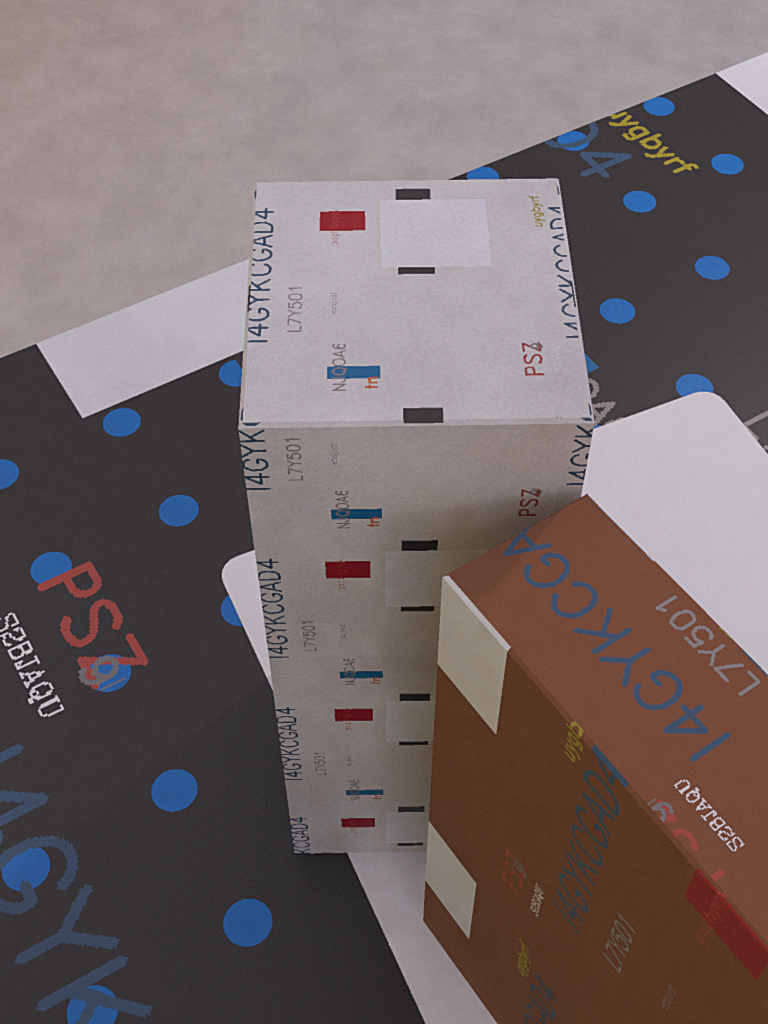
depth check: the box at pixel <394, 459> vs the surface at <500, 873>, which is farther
surface at <500, 873>
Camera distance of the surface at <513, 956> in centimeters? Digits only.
33.9
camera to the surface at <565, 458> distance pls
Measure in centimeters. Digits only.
26.7
